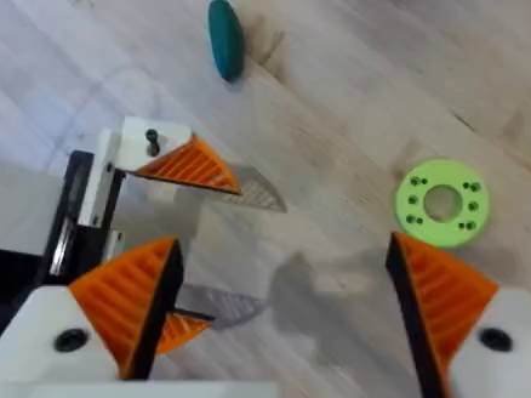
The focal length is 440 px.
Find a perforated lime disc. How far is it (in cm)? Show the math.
Location: (441, 203)
Edge pixels: (401, 181), (485, 223)
Size in pixels = √((485 − 401)² + (223 − 181)²) = 94 px
Actual size ≈ 9.0 cm
Distance = focal length × actual size ÷ size in pixels = 440 × 9.0 ÷ 94 = 42.1 cm
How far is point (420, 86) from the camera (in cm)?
47.2
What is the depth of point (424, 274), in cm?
15.5
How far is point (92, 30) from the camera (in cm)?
53.7
